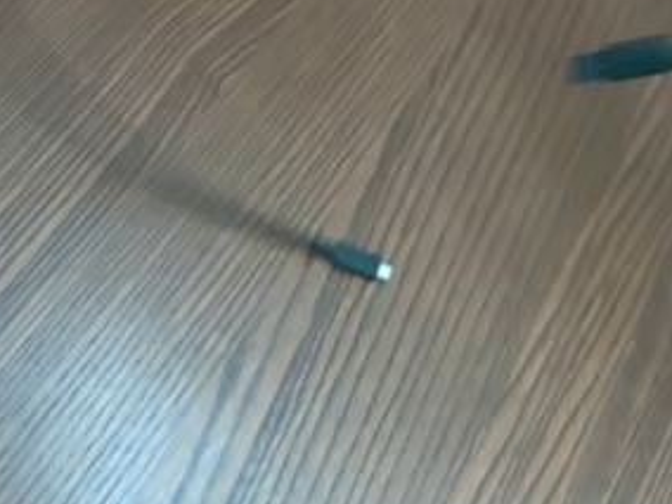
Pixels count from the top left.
Prompt: Which lies at a shorter distance from the camera: point 590,358 or point 195,370? Answer in JSON.
Response: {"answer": "point 195,370"}

Prompt: Which lies at a shorter distance from the camera: point 13,490 or point 609,157? Answer in JSON.
Response: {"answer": "point 13,490"}

Prompt: Which lies at a shorter distance from the camera: point 147,8 or point 249,327? Answer in JSON.
Response: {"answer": "point 249,327"}

